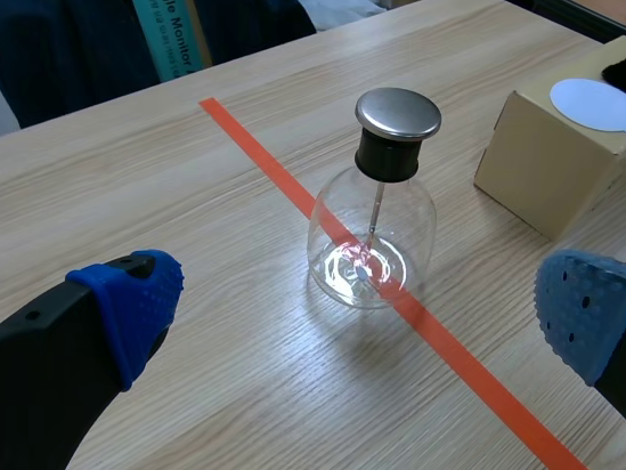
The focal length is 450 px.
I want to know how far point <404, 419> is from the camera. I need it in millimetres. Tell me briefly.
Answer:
It's about 291 millimeters away.
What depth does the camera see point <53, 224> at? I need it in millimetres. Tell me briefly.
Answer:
404 millimeters, roughly.
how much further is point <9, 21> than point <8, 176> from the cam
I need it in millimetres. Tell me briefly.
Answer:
The gap is 84 millimeters.
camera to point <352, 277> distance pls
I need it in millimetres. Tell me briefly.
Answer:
322 millimeters from the camera.
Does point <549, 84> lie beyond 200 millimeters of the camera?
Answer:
yep
